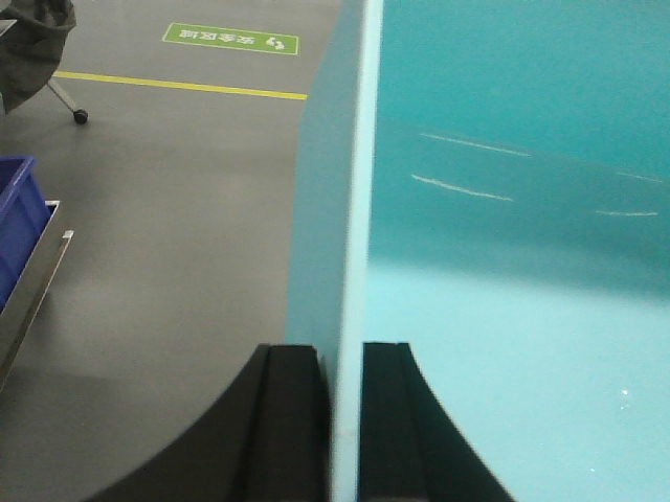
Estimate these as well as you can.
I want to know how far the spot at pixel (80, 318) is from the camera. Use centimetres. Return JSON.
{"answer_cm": 141.7}
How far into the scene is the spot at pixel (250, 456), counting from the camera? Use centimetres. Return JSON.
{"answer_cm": 8.1}
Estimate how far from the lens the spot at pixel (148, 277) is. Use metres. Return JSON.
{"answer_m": 1.510}
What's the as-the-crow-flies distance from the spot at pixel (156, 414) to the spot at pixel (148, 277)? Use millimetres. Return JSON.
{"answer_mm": 425}
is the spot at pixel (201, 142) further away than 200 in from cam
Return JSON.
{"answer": false}
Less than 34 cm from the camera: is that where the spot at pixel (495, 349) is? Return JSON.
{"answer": true}
